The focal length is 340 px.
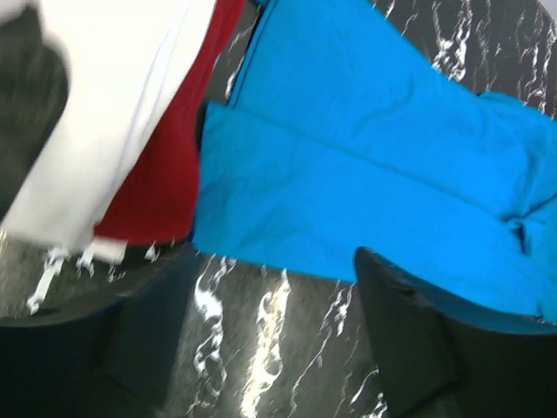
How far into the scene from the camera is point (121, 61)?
0.395ft

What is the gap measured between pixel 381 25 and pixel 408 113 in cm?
8.8

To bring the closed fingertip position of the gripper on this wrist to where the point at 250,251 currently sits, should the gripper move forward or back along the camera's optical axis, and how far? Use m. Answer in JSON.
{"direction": "forward", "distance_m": 0.102}

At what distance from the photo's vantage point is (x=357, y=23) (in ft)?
1.020

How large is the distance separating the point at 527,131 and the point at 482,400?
47.4 cm

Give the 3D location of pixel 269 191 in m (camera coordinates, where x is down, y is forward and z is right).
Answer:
(-0.016, 0.261, -0.008)

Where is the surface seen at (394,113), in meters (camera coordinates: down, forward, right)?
(-0.098, 0.335, 0.114)

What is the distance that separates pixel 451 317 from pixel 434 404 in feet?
0.068

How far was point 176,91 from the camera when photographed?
14.5 centimetres

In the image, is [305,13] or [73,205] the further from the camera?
[305,13]

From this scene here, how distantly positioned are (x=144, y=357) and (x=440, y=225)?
0.347 m

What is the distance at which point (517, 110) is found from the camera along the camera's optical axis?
41.1 centimetres

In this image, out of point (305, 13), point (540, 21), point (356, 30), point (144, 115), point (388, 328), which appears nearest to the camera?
point (388, 328)

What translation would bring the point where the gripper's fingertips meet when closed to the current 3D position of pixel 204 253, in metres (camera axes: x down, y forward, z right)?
(0.010, 0.091, -0.052)

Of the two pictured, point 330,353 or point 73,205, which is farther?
point 330,353

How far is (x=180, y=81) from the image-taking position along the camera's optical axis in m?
0.143

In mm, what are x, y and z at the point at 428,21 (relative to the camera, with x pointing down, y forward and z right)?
(-209, 368, 163)

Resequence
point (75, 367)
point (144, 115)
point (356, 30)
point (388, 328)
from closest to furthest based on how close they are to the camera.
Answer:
point (75, 367), point (388, 328), point (144, 115), point (356, 30)

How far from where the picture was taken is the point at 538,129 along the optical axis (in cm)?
42.6

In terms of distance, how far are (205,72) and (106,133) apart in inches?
3.26

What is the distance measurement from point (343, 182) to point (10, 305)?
0.247 m

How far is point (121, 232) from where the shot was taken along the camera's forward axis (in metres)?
0.150

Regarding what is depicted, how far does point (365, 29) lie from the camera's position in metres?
0.315

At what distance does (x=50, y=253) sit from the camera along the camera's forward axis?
0.194 metres

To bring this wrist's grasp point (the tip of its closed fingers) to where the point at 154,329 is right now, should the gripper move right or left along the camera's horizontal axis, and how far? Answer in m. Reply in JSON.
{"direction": "left", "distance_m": 0.036}

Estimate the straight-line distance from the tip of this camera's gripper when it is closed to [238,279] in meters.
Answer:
0.112

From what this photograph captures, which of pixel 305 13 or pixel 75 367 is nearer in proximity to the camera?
pixel 75 367
